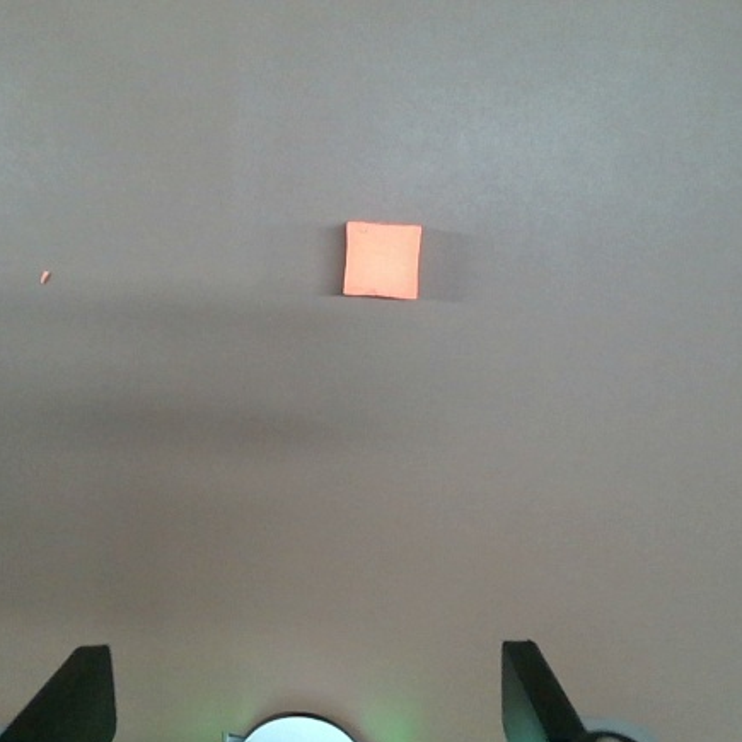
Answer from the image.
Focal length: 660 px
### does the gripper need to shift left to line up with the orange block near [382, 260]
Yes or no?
No.

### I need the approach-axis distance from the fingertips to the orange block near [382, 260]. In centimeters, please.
Still 40.1 centimeters.

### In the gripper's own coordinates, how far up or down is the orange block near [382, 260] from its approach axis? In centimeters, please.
It's 14.0 centimeters up in the gripper's frame.

